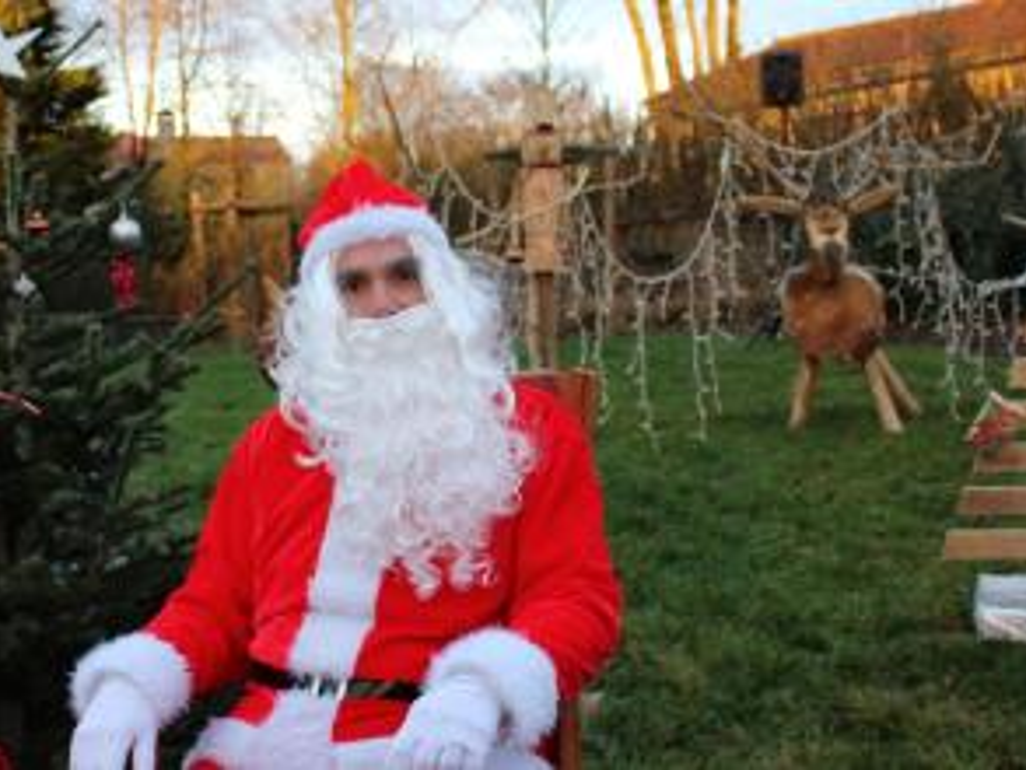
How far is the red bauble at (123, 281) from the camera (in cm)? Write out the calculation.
Edge pixels: (119, 252), (128, 309)
True size ≈ 21.3 cm
Size in the image = √((128 − 119)² + (309 − 252)²) = 58 px
Focal length ≈ 1550 px
Distance = focal length × true size / size in the image = 1550 × 21.3 / 58 = 569.2 cm
